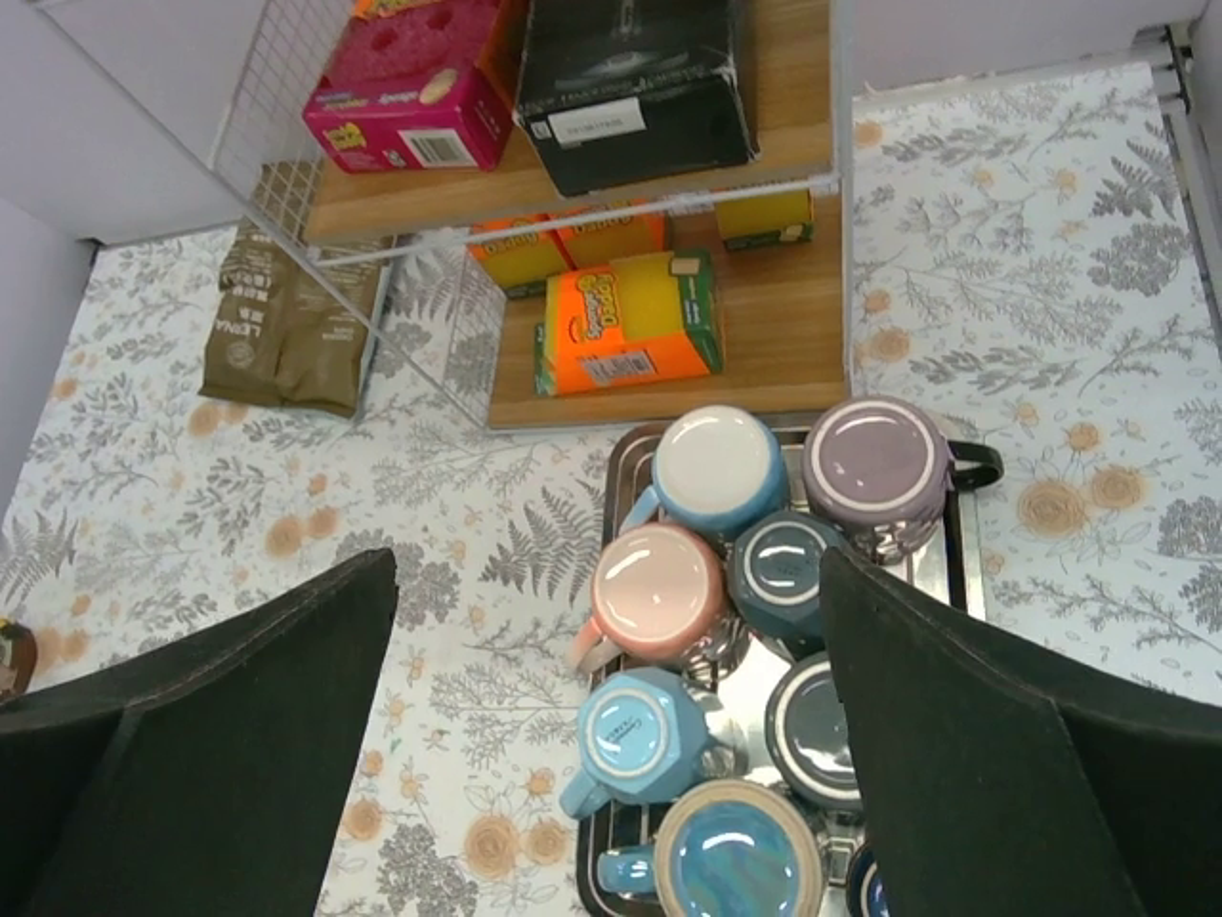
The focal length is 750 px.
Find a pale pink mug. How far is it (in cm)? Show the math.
Pixel: (659, 600)
Endpoints: (646, 524), (651, 661)
Size in pixels = sqrt((651 - 646)**2 + (661 - 524)**2) = 137 px
True size ~ 8.3 cm
Distance = focal length * true size / size in pixels = 750 * 8.3 / 137 = 45.4 cm
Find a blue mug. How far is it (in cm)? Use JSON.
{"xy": [736, 851], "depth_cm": 37.1}
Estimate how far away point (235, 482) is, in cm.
70.9
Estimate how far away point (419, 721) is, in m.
0.569
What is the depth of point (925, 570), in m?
0.495
